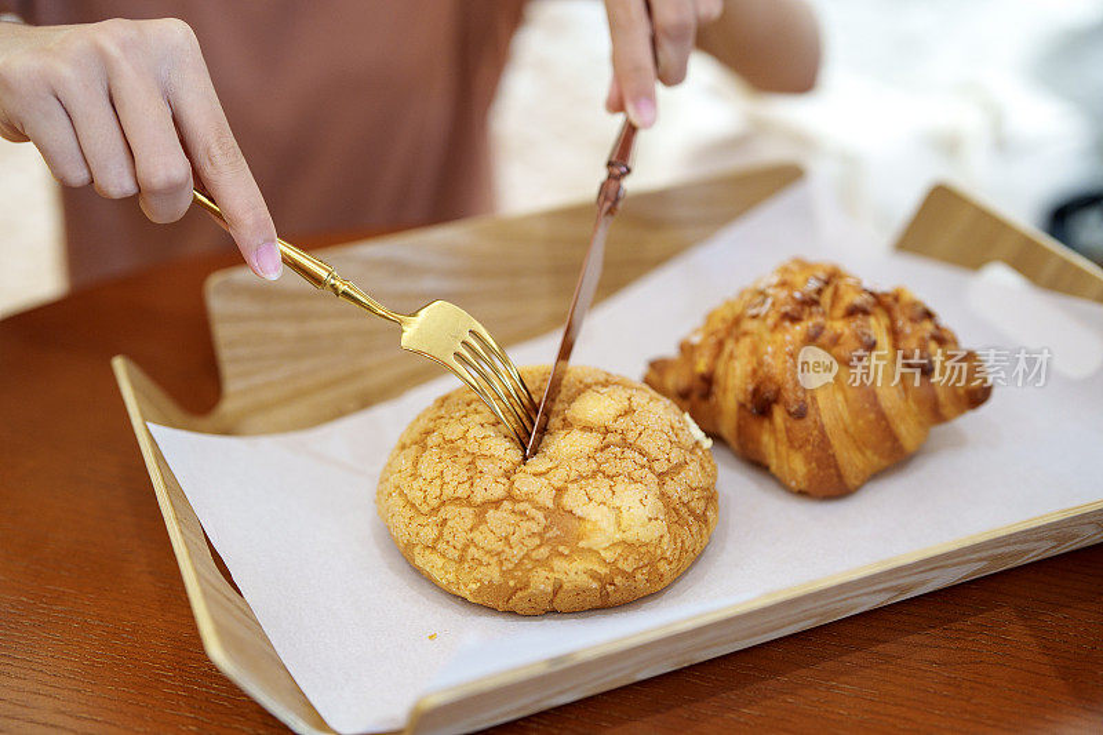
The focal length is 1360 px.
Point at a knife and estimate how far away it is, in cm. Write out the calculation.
Pixel: (586, 276)
Endpoints: (528, 458), (630, 122)
Size in the image = sqrt((630 - 528)^2 + (458 - 122)^2) = 351 px
Physical size: about 12.7 cm
Depth = focal length * physical size / size in the image = 1360 * 12.7 / 351 = 49.2 cm
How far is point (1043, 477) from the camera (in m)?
0.482
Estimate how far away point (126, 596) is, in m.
0.439
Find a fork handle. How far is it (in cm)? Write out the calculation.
Pixel: (310, 269)
Endpoints: (192, 195), (401, 321)
Size in the image = sqrt((401 - 192)^2 + (321 - 195)^2) = 244 px
Physical size: about 7.6 cm
Depth = focal length * physical size / size in the image = 1360 * 7.6 / 244 = 42.4 cm
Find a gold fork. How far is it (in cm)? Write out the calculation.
Pixel: (429, 337)
Endpoints: (195, 190), (534, 403)
Size in the image = sqrt((534 - 195)^2 + (403 - 190)^2) = 400 px
Physical size: about 13.1 cm
Depth = focal length * physical size / size in the image = 1360 * 13.1 / 400 = 44.5 cm
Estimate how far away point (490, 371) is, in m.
0.448
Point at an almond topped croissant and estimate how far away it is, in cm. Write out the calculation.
Pixel: (822, 375)
Endpoints: (648, 370), (987, 381)
Size in the image = sqrt((987 - 648)^2 + (381 - 370)^2) = 339 px
Physical size: about 12.1 cm
Depth = focal length * physical size / size in the image = 1360 * 12.1 / 339 = 48.5 cm
